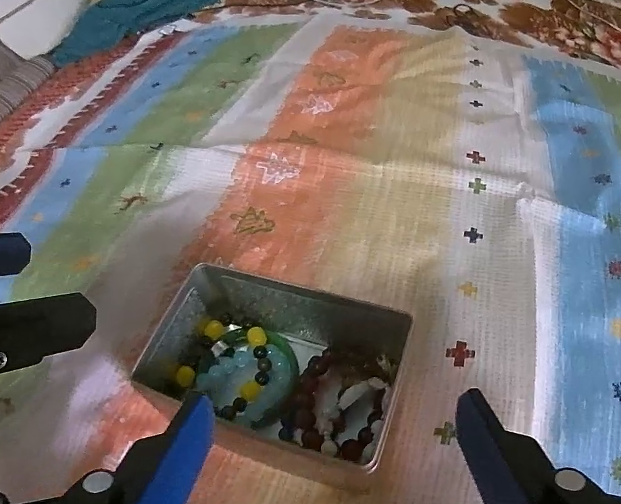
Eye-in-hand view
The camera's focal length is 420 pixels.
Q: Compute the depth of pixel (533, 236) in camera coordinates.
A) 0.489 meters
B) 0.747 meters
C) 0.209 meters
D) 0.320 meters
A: D) 0.320 meters
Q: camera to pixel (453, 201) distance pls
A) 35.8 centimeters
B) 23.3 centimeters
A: A) 35.8 centimeters
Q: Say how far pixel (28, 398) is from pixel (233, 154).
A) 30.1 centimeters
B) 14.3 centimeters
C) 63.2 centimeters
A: A) 30.1 centimeters
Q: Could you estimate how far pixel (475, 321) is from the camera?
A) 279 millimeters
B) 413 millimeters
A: A) 279 millimeters
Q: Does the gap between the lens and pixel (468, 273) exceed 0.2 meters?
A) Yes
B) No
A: A) Yes
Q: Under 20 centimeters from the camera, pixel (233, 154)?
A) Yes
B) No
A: B) No
